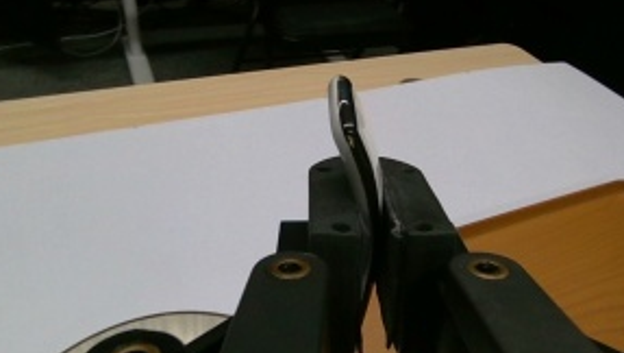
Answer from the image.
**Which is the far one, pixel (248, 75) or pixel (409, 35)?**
Pixel (409, 35)

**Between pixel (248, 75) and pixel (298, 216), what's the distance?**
0.252m

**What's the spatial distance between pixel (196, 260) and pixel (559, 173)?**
0.354m

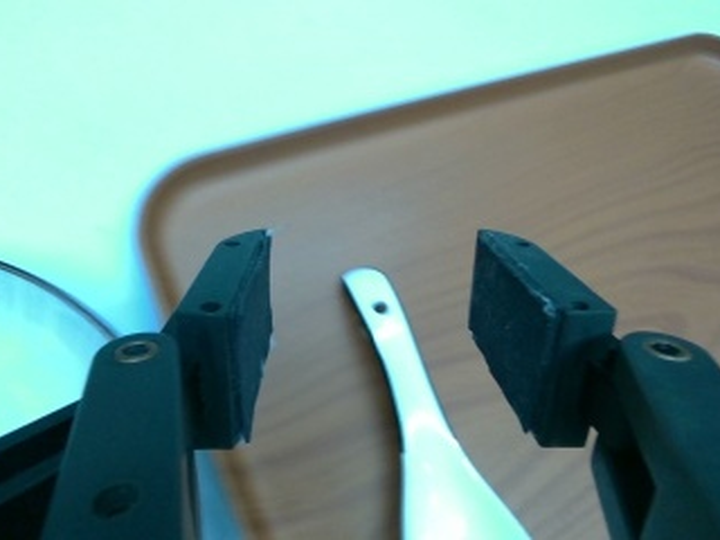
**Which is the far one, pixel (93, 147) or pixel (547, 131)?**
Pixel (547, 131)

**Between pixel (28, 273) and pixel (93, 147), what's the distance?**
0.058m

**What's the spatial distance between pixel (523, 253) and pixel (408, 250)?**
0.104m

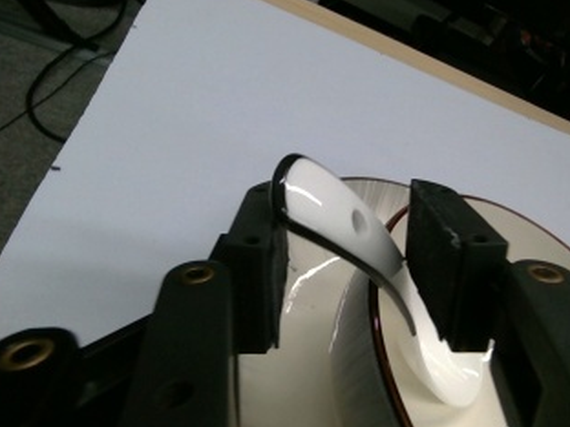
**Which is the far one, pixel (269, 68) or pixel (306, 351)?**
Pixel (269, 68)

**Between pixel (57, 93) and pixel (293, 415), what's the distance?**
1.171m

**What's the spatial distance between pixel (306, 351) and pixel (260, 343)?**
0.077m

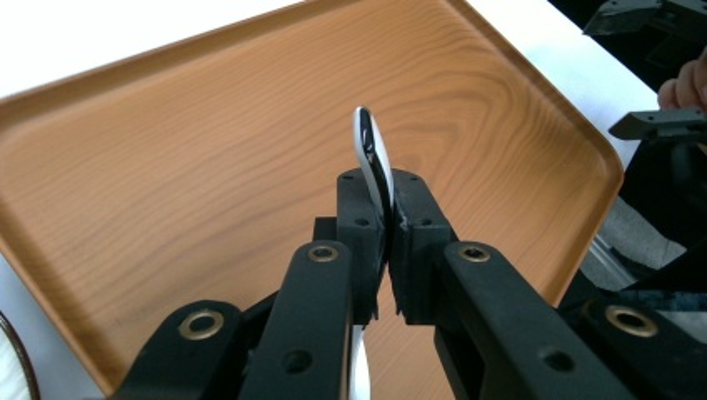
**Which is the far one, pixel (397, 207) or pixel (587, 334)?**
Pixel (397, 207)

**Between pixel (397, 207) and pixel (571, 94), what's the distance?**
0.352m

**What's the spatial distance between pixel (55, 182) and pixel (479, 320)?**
0.187m

